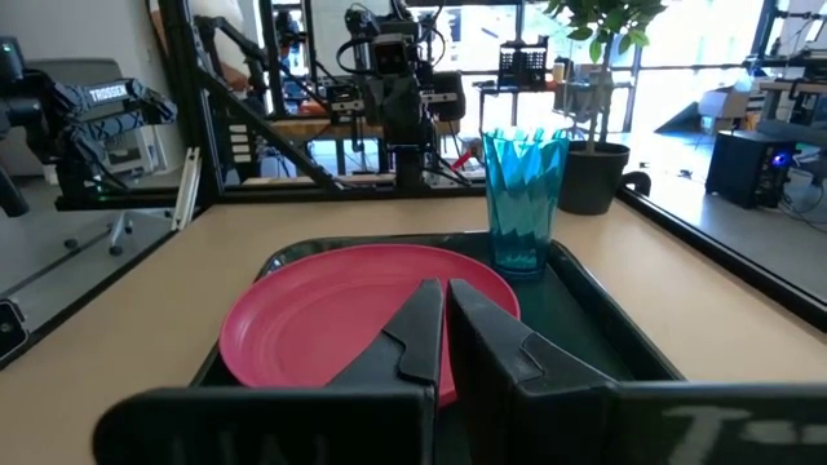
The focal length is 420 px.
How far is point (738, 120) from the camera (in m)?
4.700
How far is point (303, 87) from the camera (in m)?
2.089
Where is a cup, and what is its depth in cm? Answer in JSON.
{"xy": [526, 154], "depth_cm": 42.3}
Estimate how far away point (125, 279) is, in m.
0.517
